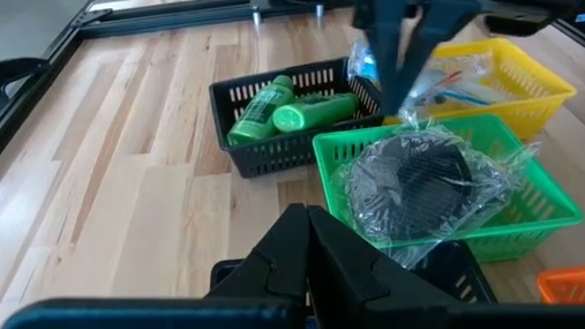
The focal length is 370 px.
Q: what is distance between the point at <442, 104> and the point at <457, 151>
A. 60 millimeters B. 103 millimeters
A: B. 103 millimeters
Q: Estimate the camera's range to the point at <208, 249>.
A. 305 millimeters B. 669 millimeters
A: A. 305 millimeters
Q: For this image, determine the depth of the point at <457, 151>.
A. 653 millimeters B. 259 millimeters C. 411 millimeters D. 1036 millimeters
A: B. 259 millimeters
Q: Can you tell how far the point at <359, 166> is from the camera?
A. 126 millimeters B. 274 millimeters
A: B. 274 millimeters
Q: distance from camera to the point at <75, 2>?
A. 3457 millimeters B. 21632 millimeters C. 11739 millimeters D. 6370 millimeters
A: A. 3457 millimeters
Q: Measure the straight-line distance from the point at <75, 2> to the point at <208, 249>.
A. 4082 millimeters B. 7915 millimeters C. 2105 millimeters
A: A. 4082 millimeters
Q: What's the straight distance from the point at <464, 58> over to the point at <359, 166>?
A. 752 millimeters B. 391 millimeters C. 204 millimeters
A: C. 204 millimeters
